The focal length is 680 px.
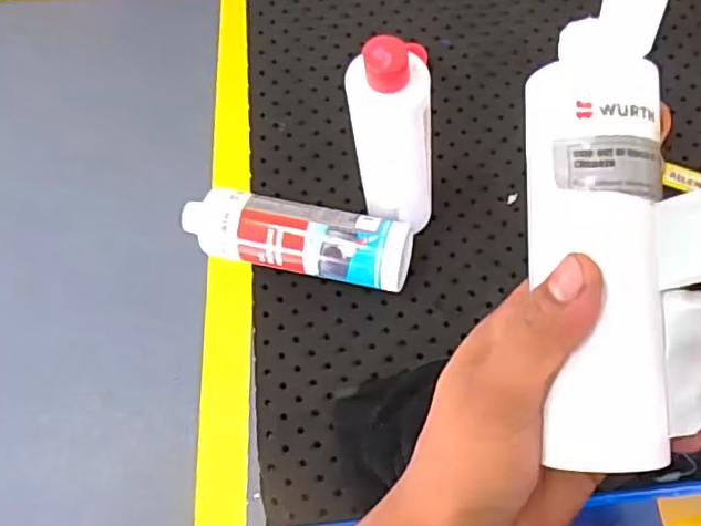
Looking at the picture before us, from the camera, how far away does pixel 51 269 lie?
1756mm

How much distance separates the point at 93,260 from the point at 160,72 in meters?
0.555

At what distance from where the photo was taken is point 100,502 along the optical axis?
1448 mm

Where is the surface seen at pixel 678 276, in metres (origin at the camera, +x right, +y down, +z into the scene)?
(0.116, 0.005, 0.228)

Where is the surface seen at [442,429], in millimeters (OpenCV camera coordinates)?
(35, 64, 250)

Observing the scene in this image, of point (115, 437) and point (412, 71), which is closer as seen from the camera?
point (412, 71)

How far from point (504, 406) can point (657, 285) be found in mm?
70

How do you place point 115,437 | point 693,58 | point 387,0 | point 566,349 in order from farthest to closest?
point 115,437
point 387,0
point 693,58
point 566,349

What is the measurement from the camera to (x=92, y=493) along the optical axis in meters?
1.451

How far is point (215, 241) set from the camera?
19.83 inches

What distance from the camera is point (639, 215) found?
22.8 centimetres

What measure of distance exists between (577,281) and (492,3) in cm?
48.6

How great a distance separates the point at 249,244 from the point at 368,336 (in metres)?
0.107

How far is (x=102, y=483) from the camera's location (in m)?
1.460

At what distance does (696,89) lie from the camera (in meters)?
0.551

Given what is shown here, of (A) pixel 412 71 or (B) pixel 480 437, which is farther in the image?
(A) pixel 412 71

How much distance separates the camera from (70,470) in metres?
1.476

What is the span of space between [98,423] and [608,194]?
1.459 metres

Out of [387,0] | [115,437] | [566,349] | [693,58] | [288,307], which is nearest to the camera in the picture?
[566,349]

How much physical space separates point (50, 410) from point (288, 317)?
48.71 inches

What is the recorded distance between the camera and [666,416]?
0.226 m

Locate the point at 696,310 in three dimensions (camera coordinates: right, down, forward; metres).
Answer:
(0.123, 0.017, 0.227)

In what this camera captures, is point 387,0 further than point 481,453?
Yes
